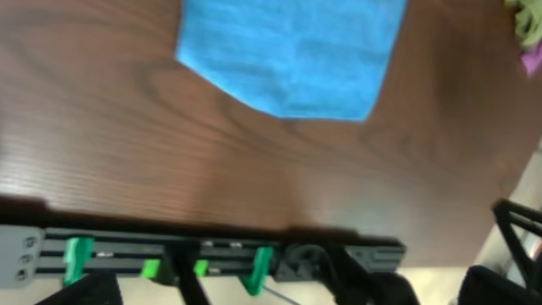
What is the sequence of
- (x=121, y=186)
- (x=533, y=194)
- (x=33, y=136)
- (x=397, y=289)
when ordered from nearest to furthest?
(x=33, y=136), (x=121, y=186), (x=397, y=289), (x=533, y=194)

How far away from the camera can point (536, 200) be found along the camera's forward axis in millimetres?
957

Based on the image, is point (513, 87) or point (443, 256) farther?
point (443, 256)

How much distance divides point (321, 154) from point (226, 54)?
0.681 ft

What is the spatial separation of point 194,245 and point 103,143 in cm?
16.2

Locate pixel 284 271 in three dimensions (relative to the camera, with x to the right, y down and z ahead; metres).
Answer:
(0.019, 0.173, 0.533)

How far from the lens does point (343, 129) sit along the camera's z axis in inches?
20.81

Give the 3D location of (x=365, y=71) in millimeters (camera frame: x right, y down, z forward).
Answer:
(131, -111, 504)

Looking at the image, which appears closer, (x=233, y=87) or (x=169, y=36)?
(x=169, y=36)

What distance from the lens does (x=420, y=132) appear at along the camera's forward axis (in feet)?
2.01

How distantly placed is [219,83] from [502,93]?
0.58 meters

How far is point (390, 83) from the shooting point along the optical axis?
539 mm

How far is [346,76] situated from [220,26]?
0.615 feet

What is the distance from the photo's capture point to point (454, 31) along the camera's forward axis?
1.848ft

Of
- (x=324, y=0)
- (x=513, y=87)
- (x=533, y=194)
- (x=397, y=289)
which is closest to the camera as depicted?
(x=324, y=0)

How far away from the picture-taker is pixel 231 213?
48.7 cm

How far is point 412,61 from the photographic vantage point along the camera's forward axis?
545 millimetres

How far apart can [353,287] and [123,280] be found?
0.30 meters

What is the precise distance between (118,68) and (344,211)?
0.40 m

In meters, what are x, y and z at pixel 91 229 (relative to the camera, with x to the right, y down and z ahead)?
(-0.188, 0.081, 0.390)

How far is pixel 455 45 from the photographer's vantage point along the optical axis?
0.58 metres

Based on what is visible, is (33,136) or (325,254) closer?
(33,136)

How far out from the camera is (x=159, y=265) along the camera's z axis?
43.8 cm
